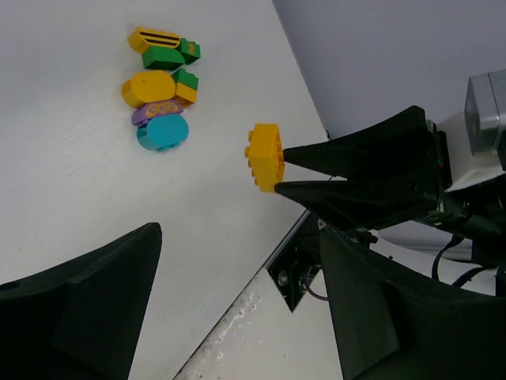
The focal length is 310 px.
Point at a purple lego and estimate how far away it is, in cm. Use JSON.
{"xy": [162, 107], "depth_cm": 39.9}
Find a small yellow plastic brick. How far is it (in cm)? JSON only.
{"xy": [264, 152], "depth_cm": 24.4}
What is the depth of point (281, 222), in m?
0.60
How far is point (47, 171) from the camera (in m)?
0.33
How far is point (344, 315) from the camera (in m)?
0.11
